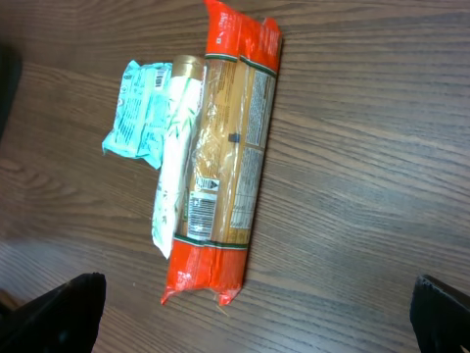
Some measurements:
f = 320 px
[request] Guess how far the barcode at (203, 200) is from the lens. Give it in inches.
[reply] 11.9 in
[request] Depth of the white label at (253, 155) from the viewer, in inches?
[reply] 12.7 in
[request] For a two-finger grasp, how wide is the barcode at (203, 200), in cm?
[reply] 2.4 cm
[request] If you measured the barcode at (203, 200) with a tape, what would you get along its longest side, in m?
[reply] 0.044 m
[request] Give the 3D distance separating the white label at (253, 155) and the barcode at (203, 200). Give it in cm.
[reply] 6.8 cm
